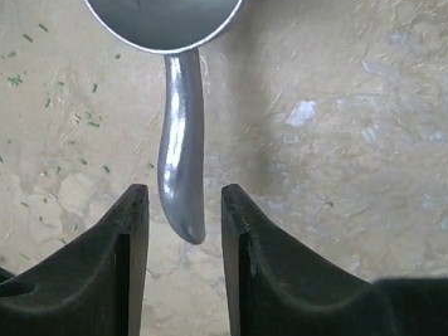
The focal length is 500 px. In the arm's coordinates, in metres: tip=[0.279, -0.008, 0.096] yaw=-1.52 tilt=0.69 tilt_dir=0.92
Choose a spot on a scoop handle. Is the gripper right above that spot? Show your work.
Scoop handle: pixel (184, 117)
Spot straight below the gripper: (293, 98)
Gap right in the picture ≈ -0.033 m
Gap up in the picture ≈ -0.002 m
Picture right, in the arm's axes = (cos(yaw), sin(yaw)) = (cos(-1.52), sin(-1.52)) = (0.051, -0.999)
Picture up, in the arm's axes = (-sin(yaw), cos(yaw)) = (0.999, 0.051)
Move = gap right * picture right + gap up * picture up = -0.033 * (0.051, -0.999) + (-0.002) * (0.999, 0.051) = (-0.004, 0.033) m
Target = tip + move = (0.279, -0.008) + (-0.004, 0.033) = (0.275, 0.025) m
Distance to move = sqrt((-0.004)^2 + 0.033^2) = 0.033 m
Lined up (within 0.02 m)? 0.033 >= 0.02, so no
